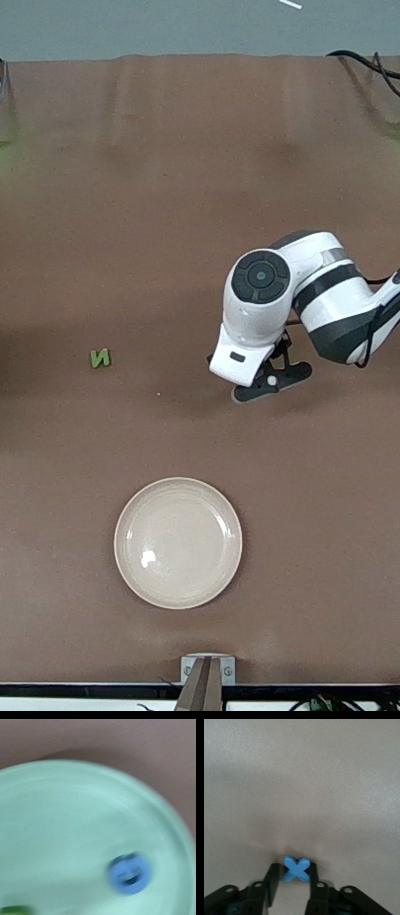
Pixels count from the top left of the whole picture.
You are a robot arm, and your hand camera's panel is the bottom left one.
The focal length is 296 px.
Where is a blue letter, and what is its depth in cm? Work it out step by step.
Location: (129, 874)
Endpoints: (109, 878), (149, 870)
Apparent span = sqrt((149 - 109)^2 + (878 - 870)^2) = 41 px
Actual span: about 3.1 cm
Depth = focal length * actual span / apparent span = 296 * 3.1 / 41 = 22.4 cm
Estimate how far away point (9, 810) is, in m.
0.205
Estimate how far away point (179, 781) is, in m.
0.206
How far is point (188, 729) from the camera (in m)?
0.194
